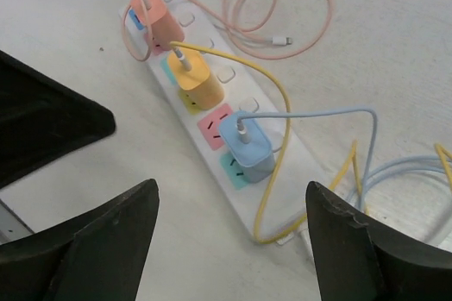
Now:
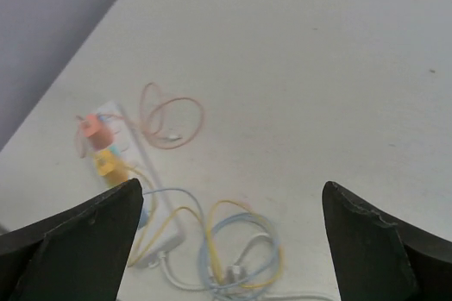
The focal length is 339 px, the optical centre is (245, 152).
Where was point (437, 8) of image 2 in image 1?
out of view
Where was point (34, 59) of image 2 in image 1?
out of view
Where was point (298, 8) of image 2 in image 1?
out of view
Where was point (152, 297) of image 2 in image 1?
hidden
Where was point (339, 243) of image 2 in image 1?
on the gripper
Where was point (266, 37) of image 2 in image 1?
out of view
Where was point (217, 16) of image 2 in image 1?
out of view
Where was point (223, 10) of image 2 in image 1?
out of view
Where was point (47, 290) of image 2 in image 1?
on the gripper
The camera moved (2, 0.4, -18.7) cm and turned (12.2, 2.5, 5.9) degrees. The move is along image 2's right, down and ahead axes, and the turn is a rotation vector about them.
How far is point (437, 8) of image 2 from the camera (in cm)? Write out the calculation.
Match in image 1: out of view, so can't triangulate
Depth by eye ≈ 55.6 cm
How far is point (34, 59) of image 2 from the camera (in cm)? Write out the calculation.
Match in image 1: out of view, so can't triangulate
Depth by eye ≈ 71.5 cm
